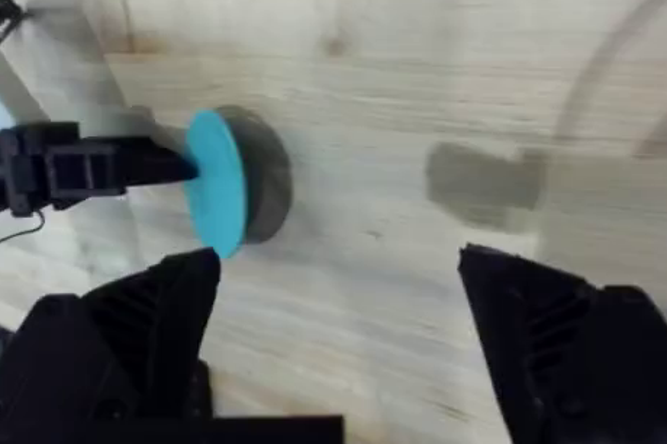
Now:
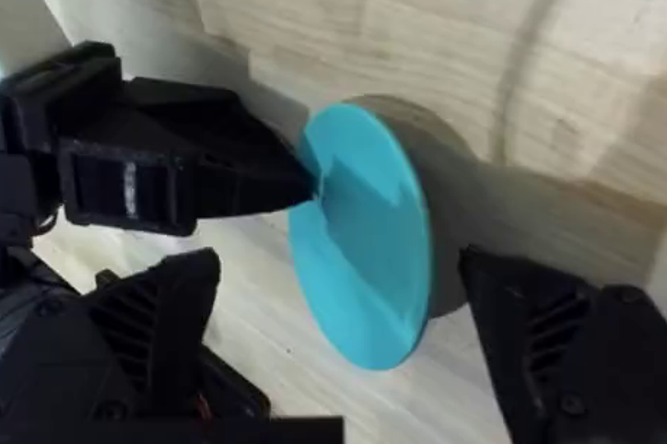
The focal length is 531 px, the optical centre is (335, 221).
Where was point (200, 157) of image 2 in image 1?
[123, 149]
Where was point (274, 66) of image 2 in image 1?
[165, 111]
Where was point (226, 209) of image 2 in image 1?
[142, 180]
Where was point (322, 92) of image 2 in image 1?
[190, 115]
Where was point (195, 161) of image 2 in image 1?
[119, 149]
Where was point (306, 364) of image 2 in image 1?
[222, 315]
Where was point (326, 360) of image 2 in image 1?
[232, 302]
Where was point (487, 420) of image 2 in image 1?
[323, 289]
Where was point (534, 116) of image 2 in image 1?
[283, 91]
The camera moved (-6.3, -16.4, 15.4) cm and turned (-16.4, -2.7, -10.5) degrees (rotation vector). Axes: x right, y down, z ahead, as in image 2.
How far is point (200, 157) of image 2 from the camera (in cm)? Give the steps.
Match in image 1: (123, 149)
Lens distortion: small
Without the rotation = (123, 149) rotated by (16.4, 2.7, 10.5) degrees = (165, -53)
Shift in y = -53 - 157 = -210 px
Pixels from centre = -53 - 221 = -274 px
Depth = (focal length * move down - pixels from centre * move ahead) / shift = (531 * (-16.4) - (-274) * 15.4) / (-210) = (-8708.4 - (-4219.6)) / (-210) = -4488.8 / (-210) = 21.4 cm
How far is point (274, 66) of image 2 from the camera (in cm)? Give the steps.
Match in image 1: (165, 111)
Lens distortion: small
Without the rotation = (165, 111) rotated by (16.4, 2.7, 10.5) degrees = (214, -90)
Shift in y = -90 - 66 = -156 px
Pixels from centre = -90 - 221 = -311 px
Depth = (focal length * move down - pixels from centre * move ahead) / shift = (531 * (-16.4) - (-311) * 15.4) / (-156) = (-8708.4 - (-4789.4)) / (-156) = -3919 / (-156) = 25.1 cm
